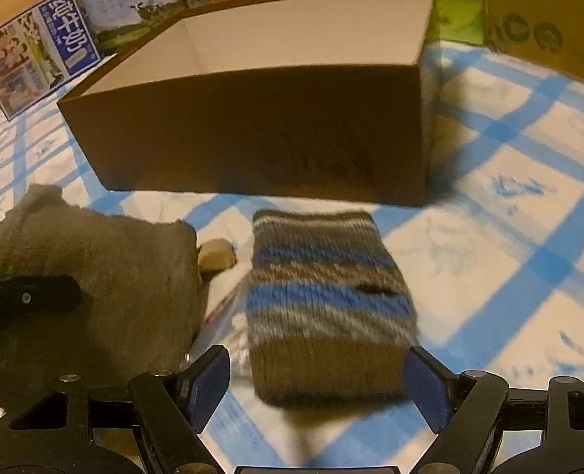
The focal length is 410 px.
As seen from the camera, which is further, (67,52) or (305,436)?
(67,52)

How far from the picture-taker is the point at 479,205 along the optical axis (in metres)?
0.291

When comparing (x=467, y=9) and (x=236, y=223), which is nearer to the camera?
(x=236, y=223)

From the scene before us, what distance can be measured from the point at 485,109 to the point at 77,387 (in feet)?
1.364

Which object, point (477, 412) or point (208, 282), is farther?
point (208, 282)

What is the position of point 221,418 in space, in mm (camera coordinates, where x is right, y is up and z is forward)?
(-42, -106, 225)

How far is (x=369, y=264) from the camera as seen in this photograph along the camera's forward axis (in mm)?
238

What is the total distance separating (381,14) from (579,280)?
355 mm

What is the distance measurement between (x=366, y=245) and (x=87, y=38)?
0.936m

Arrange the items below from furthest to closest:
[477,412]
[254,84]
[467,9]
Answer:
1. [467,9]
2. [254,84]
3. [477,412]

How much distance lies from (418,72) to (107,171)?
1.066 ft

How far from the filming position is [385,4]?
40.7cm

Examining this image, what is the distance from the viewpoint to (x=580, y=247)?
240 mm

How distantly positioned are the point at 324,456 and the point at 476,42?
544 mm

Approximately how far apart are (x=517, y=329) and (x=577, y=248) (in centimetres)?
8.5

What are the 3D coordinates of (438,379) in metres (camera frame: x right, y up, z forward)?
(0.037, -0.036, 0.096)

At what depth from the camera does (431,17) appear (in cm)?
29.5

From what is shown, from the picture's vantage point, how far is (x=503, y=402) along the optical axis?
0.075 m

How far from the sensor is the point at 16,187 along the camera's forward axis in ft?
1.689

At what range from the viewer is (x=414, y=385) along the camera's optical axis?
0.114 metres

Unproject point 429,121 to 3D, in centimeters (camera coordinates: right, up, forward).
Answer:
(10.1, 8.7, 29.0)

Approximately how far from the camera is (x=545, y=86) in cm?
38.0

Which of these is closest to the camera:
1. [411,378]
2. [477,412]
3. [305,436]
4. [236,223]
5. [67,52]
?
[477,412]
